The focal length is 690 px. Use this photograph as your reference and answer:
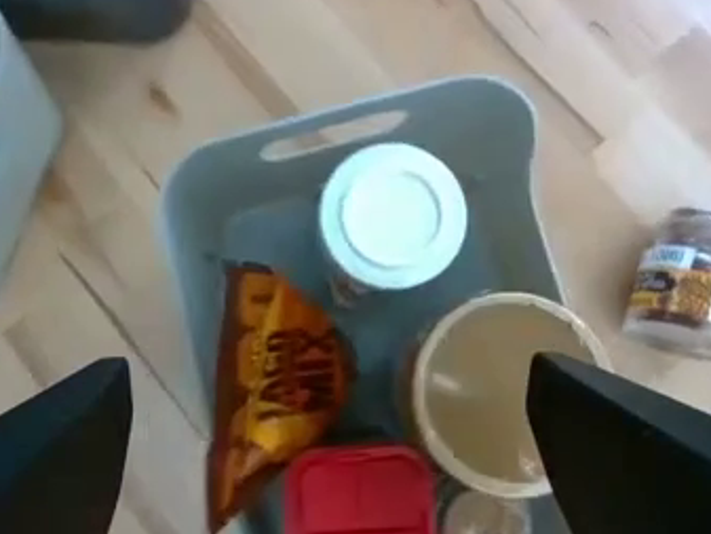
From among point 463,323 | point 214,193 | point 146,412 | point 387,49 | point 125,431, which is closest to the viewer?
point 125,431

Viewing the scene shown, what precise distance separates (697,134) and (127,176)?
26.9 cm

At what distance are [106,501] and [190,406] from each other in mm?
220

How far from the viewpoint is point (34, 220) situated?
1.024 feet

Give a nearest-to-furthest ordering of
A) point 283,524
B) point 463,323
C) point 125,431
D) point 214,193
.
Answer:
1. point 125,431
2. point 463,323
3. point 283,524
4. point 214,193

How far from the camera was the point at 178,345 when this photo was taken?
12.14 inches

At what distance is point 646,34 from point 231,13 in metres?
0.201

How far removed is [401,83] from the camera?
0.335 metres

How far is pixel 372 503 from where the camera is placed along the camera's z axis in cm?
22.3

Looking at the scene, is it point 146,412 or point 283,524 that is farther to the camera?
point 146,412

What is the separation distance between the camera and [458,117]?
0.273 meters

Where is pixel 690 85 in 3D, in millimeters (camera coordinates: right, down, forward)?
(158, -86, 345)

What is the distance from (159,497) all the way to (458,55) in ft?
0.817

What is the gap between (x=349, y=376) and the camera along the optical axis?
0.260 metres

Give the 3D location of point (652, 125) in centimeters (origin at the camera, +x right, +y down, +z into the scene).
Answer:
(13.9, -6.6, 34.0)

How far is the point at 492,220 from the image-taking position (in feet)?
1.027

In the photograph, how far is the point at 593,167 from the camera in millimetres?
335

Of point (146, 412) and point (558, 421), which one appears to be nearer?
point (558, 421)

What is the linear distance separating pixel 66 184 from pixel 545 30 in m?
0.242

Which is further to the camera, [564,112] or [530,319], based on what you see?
[564,112]

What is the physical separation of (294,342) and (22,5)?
0.684 feet

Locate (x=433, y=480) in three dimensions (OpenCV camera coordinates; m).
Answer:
(0.025, 0.071, 0.231)

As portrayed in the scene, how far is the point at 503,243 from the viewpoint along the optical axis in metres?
0.307
